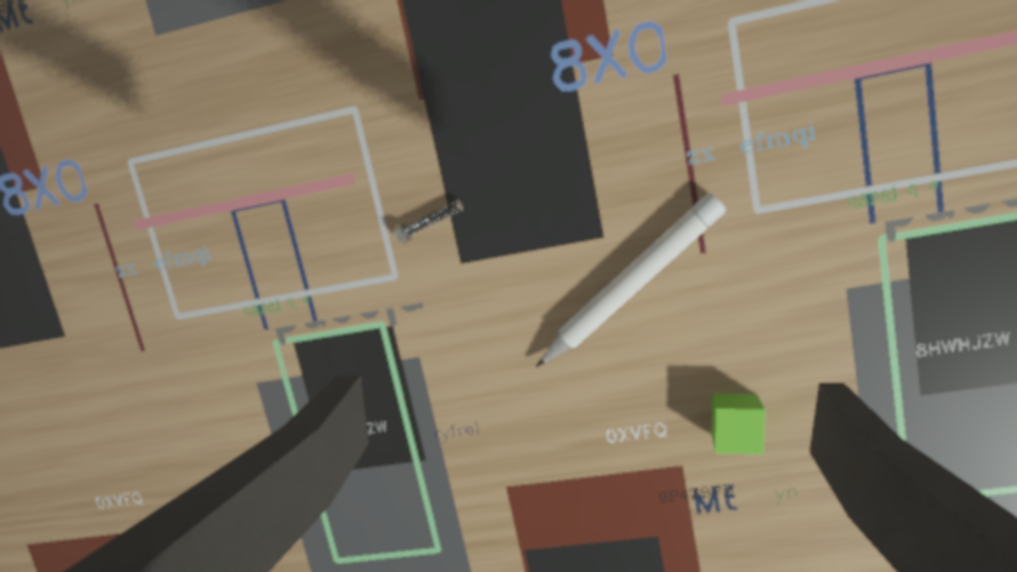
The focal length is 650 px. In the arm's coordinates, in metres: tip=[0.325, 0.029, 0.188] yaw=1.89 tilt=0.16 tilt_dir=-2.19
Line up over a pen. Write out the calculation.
Pen: at (635, 276)
Going straight down, the gripper lands at: (614, 311)
Error right in the image ≈ 0.008 m
Error up in the image ≈ 0.016 m
Image right, in the arm's axes = (cos(yaw), sin(yaw)) = (cos(1.89), sin(1.89)) = (-0.314, 0.949)
Image up, in the arm's axes = (-sin(yaw), cos(yaw)) = (-0.949, -0.314)
Move = error right * image right + error up * image up = 0.008 * (-0.314, 0.949) + 0.016 * (-0.949, -0.314) = (-0.018, 0.003) m
Goal = tip + move = (0.325, 0.029) + (-0.018, 0.003) = (0.307, 0.032) m
Length of the move = sqrt((-0.018)^2 + 0.003^2) = 0.018 m
Lined up before moving (within 0.02 m)? 0.018 < 0.02, so yes
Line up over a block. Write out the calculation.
Block: at (737, 423)
Going straight down, the gripper lands at: (614, 311)
Error right in the image ≈ 0.052 m
Error up in the image ≈ -0.041 m
Image right, in the arm's axes = (cos(yaw), sin(yaw)) = (cos(1.89), sin(1.89)) = (-0.314, 0.949)
Image up, in the arm's axes = (-sin(yaw), cos(yaw)) = (-0.949, -0.314)
Move = error right * image right + error up * image up = 0.052 * (-0.314, 0.949) + (-0.041) * (-0.949, -0.314) = (0.023, 0.062) m
Goal = tip + move = (0.325, 0.029) + (0.023, 0.062) = (0.348, 0.091) m
Length of the move = sqrt(0.023^2 + 0.062^2) = 0.066 m
Lined up before moving (within 0.02 m)? 0.066 >= 0.02, so no
